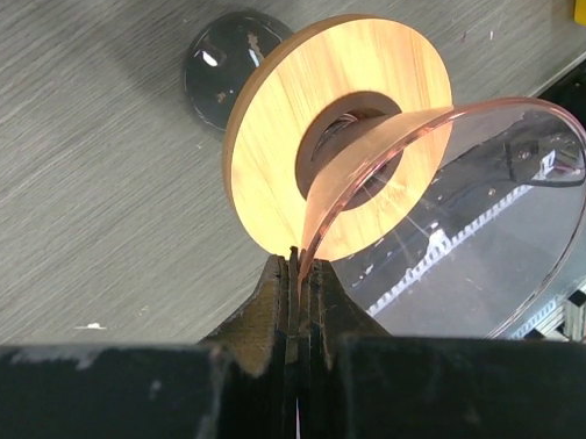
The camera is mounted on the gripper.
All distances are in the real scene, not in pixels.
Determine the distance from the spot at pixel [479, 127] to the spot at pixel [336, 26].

6.6 cm.

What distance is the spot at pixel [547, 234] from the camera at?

16.6 cm.

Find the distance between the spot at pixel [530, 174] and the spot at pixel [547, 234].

2.4 cm.

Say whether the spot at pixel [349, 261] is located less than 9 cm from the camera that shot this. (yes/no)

No.

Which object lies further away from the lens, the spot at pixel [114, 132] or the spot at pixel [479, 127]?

The spot at pixel [114, 132].

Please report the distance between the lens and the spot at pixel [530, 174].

16.2 cm.

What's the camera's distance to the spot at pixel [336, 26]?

17.2 cm.

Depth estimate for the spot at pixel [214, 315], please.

42.2 cm.

